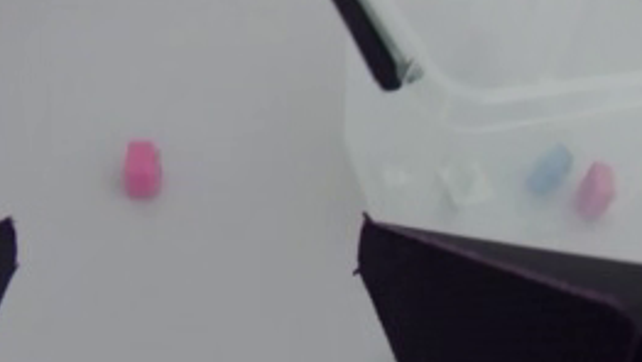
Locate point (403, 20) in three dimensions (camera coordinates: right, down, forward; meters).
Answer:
(0.045, -0.082, 0.282)

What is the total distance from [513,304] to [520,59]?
0.451 m

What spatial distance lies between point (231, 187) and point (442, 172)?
7.07 inches

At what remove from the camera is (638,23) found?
1.348 ft

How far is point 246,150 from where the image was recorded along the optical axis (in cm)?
45.0

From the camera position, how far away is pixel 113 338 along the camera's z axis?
1.076 ft

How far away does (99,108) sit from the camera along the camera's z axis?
0.461 metres

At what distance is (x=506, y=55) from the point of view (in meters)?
0.465

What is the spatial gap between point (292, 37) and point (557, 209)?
31.7cm

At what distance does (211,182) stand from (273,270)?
0.298 feet

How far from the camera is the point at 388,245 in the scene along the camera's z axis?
10.1cm

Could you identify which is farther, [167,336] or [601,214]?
[601,214]

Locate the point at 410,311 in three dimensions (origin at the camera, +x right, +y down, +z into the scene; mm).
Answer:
(16, 23, 93)

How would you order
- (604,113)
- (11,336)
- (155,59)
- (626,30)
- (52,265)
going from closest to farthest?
(604,113)
(11,336)
(52,265)
(626,30)
(155,59)

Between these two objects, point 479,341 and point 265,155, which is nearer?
point 479,341

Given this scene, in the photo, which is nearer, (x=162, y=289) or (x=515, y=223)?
(x=162, y=289)

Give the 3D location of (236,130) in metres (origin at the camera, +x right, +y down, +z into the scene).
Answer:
(-0.071, -0.042, 0.462)

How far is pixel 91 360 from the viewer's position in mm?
315

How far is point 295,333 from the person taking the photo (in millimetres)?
350

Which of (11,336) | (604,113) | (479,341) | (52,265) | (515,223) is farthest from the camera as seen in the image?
(515,223)

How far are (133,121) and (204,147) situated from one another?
7.1 centimetres

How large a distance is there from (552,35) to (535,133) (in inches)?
8.84

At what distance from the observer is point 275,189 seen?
42.7 cm
